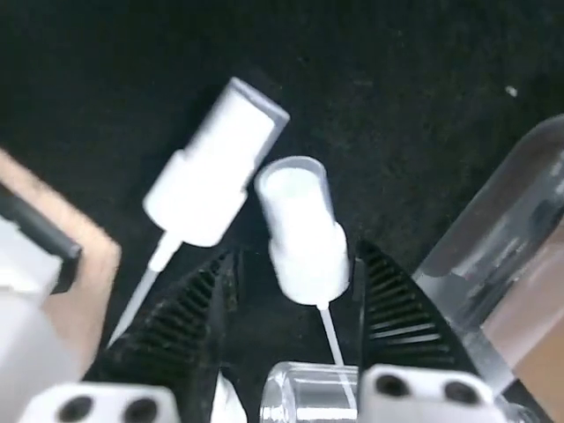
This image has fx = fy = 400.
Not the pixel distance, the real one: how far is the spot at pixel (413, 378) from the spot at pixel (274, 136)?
~70 mm.

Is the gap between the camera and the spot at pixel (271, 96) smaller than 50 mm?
No.

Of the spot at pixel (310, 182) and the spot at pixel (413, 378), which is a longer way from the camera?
The spot at pixel (310, 182).

